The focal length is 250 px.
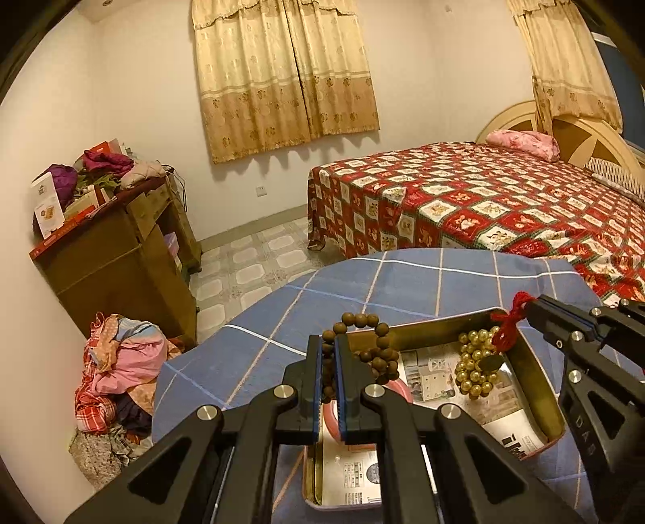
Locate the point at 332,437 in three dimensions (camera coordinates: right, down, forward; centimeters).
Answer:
(0.6, 13.5, 17.8)

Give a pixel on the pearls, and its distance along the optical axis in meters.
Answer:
(476, 363), 0.189 meters

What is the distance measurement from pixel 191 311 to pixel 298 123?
5.304 feet

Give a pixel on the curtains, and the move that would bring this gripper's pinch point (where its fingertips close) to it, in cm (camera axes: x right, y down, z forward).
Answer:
(282, 73), offset (-33.7, -166.2, 132.2)

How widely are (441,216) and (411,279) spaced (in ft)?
0.93

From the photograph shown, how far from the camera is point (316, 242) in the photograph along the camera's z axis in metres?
1.60

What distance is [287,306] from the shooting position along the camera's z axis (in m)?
0.32

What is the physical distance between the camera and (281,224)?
7.124ft

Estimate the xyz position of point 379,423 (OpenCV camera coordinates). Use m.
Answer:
(0.017, 0.045, 0.066)

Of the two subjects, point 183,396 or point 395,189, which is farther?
point 395,189

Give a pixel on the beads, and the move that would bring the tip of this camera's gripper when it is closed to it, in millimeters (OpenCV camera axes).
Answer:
(375,355), offset (28, 8, 0)

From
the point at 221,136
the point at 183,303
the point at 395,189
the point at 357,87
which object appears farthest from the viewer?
the point at 357,87

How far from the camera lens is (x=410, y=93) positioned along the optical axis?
1915mm

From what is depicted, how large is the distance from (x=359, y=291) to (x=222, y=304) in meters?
1.23

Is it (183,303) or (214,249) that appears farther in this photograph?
(214,249)

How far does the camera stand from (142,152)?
1.37 m

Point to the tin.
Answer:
[540, 387]

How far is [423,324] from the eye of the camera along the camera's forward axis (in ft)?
0.71

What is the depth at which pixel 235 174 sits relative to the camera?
1824 millimetres

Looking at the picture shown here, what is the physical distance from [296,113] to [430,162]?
126.6 cm

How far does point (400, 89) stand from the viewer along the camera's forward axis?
187.0 centimetres

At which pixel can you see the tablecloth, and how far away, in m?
(403, 282), 0.326 m
